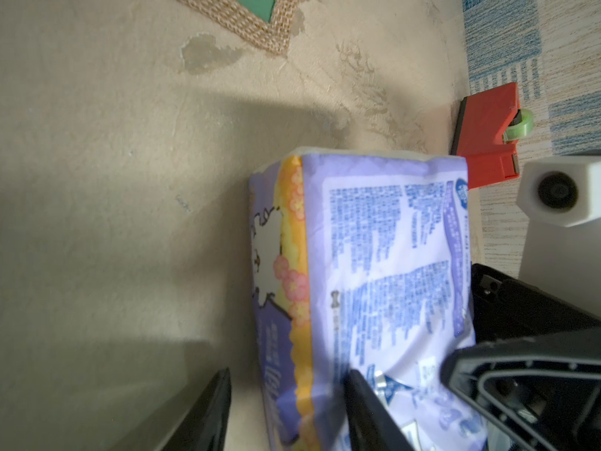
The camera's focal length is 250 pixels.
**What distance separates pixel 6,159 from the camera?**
about 6.0 centimetres

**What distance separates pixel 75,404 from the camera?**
about 7.0 centimetres

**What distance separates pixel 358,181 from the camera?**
about 8.9 centimetres

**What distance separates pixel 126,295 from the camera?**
about 7.9 centimetres

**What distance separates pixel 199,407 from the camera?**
about 7.1 centimetres

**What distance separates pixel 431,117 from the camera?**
about 28.7 centimetres

